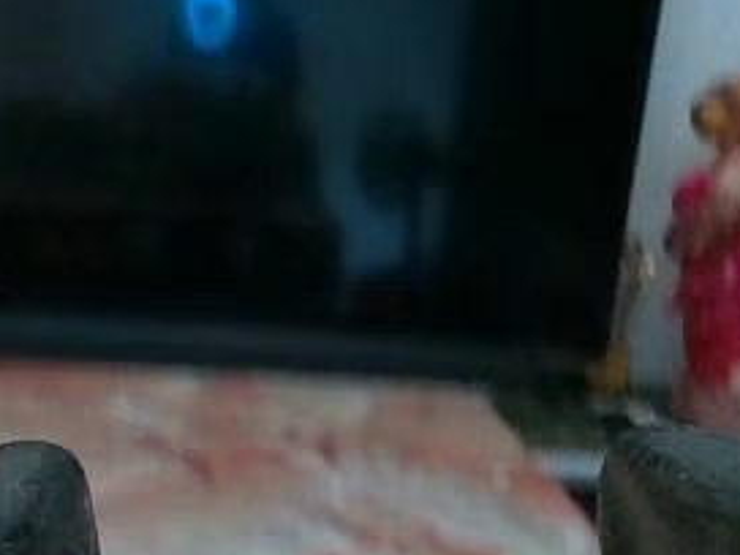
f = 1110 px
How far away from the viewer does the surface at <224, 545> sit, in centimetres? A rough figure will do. Maybe 50 cm.
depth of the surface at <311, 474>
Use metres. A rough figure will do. It's 0.61 m away.
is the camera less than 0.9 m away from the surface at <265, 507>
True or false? true
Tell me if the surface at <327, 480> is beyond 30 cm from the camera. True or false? true
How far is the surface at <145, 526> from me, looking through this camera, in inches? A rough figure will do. About 20 in from the camera.
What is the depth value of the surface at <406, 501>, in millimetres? It's about 578 mm away.
